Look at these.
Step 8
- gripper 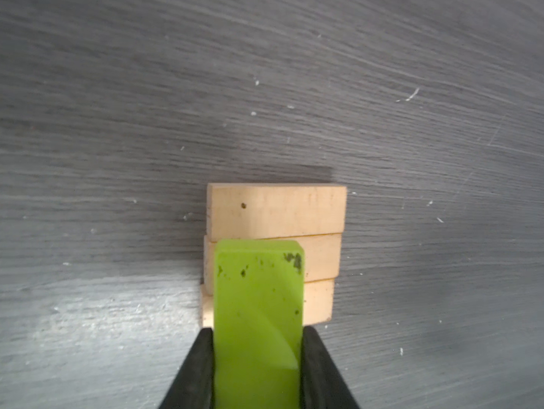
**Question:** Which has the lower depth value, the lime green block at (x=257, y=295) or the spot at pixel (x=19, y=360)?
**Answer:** The lime green block at (x=257, y=295) is the nearer one.

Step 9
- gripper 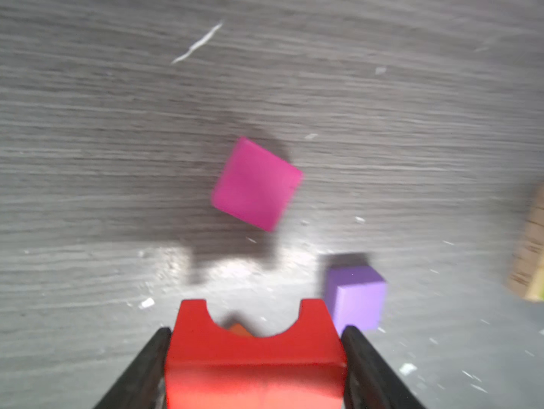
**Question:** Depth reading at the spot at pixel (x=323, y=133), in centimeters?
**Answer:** Maybe 12 cm.

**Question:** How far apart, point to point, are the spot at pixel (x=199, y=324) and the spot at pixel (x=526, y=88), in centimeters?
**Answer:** Around 20 cm.

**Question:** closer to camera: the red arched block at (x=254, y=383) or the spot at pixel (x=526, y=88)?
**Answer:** Pretty sure it's the red arched block at (x=254, y=383).

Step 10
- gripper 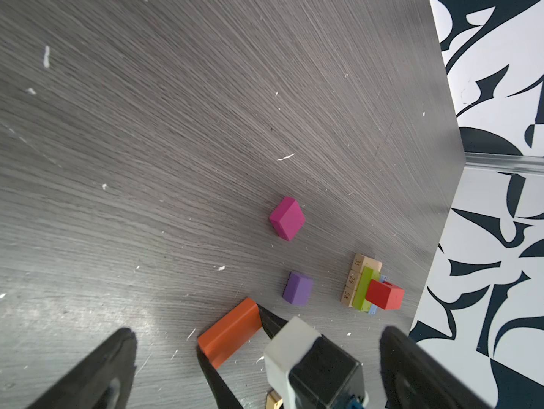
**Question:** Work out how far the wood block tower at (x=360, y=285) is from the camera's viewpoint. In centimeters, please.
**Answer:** I'd estimate 39 cm.

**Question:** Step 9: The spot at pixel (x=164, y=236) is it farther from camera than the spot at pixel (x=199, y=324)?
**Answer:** Yep.

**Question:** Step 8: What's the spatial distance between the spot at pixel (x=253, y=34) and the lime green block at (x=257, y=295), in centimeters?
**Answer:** They're about 11 cm apart.

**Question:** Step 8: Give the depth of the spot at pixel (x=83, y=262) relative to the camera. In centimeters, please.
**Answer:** I'd say 11 cm.

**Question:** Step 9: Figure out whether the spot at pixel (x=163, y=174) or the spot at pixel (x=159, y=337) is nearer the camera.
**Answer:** The spot at pixel (x=159, y=337) is the nearer one.

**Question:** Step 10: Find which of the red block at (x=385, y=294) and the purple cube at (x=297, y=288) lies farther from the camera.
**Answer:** The red block, by depth.

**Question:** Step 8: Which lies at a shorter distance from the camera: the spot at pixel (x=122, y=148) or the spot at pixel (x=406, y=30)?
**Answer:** The spot at pixel (x=122, y=148) is closer to the camera.

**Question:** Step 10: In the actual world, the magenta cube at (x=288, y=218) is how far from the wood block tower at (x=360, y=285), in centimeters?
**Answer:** Roughly 21 cm.

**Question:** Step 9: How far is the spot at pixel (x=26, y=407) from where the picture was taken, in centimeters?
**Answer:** Roughly 13 cm from the viewpoint.

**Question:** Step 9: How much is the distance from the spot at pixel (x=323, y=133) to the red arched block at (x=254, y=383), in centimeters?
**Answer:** Roughly 10 cm.

